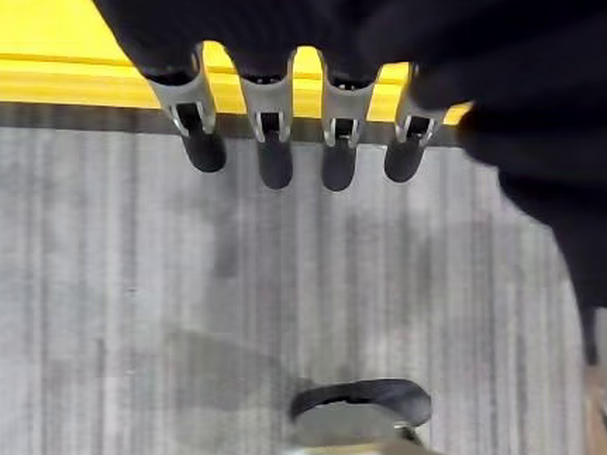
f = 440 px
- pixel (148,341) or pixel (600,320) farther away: pixel (148,341)
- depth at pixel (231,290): 23.1 inches
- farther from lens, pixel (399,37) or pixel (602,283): pixel (602,283)
